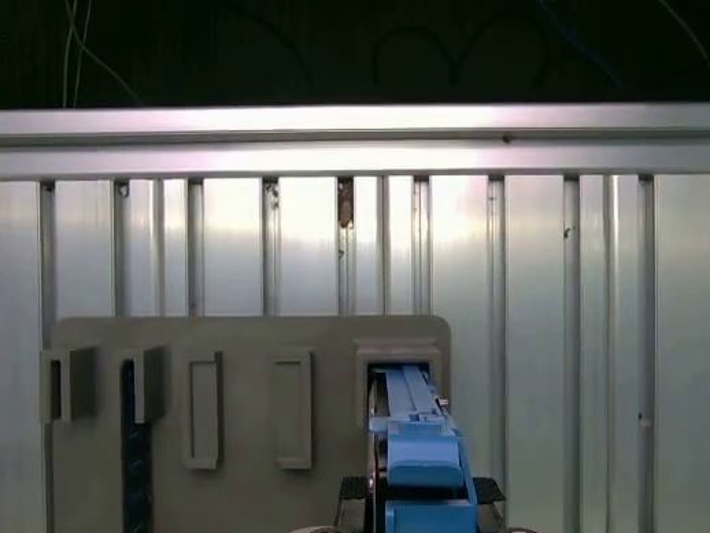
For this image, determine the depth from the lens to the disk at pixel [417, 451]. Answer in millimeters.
It's about 129 mm away.
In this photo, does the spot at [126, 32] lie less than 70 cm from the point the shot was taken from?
No.
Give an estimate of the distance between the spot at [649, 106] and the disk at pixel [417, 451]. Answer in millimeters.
Looks like 245 mm.
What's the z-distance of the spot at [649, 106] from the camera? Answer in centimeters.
That's 28 cm.
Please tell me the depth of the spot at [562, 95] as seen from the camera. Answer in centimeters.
Roughly 112 cm from the viewpoint.
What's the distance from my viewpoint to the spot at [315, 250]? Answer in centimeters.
Maybe 29 cm.
